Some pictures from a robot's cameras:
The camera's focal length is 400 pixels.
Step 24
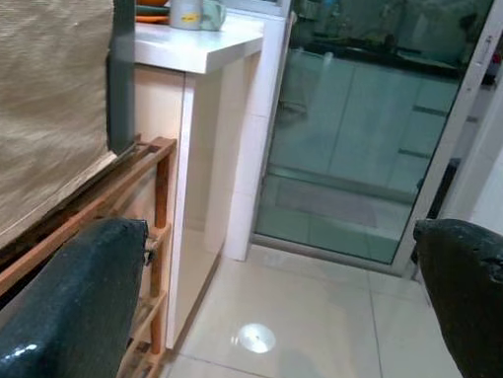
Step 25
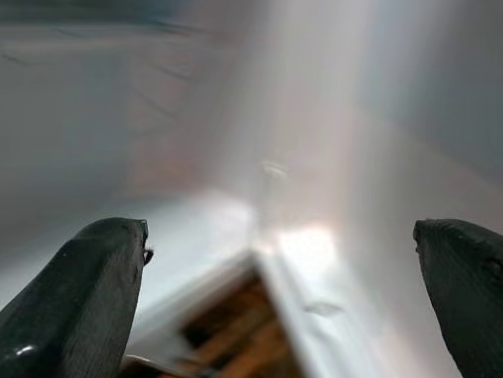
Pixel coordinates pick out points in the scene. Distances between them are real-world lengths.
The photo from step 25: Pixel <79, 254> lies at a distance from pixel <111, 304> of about 1.1cm.
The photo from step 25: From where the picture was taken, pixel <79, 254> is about 7.3cm away.
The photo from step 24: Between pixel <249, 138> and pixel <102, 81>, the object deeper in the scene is pixel <249, 138>.
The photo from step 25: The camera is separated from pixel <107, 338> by 7.2cm.
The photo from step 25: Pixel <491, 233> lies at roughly 7.9cm from the camera.
